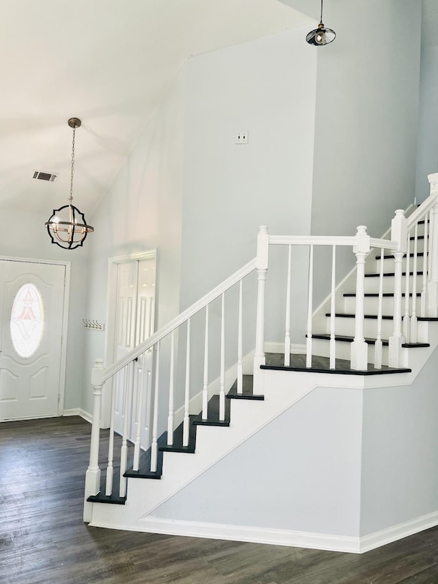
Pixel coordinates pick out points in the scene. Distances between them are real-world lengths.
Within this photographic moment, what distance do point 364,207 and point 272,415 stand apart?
89.1 inches

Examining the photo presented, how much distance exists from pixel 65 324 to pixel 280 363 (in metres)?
3.88

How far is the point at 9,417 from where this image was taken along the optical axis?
18.1 feet

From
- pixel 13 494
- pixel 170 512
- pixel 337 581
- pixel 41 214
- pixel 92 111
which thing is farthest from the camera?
pixel 41 214

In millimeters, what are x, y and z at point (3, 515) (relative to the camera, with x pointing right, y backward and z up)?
(-1441, -3035, -1499)

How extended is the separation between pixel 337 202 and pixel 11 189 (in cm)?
361

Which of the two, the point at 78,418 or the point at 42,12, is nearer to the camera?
the point at 42,12

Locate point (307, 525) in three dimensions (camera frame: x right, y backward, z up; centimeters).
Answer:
(53, -274, -141)

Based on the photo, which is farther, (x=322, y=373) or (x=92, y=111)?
(x=92, y=111)

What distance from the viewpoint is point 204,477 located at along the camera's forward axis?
283cm

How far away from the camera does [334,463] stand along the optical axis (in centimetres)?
271

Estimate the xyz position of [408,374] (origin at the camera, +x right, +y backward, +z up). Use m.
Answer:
(1.19, -2.87, -0.52)

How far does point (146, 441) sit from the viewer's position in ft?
14.3

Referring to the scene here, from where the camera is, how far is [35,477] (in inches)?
147

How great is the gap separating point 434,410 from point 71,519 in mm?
2521

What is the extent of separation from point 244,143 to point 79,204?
2709 millimetres

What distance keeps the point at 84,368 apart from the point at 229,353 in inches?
115

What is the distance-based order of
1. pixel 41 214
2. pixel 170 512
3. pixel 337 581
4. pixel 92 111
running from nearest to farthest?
pixel 337 581, pixel 170 512, pixel 92 111, pixel 41 214

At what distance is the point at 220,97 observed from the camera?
3911mm

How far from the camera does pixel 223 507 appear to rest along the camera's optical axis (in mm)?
2813

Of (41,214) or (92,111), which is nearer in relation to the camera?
(92,111)

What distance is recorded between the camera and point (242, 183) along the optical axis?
12.7 feet

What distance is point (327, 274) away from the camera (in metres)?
3.84
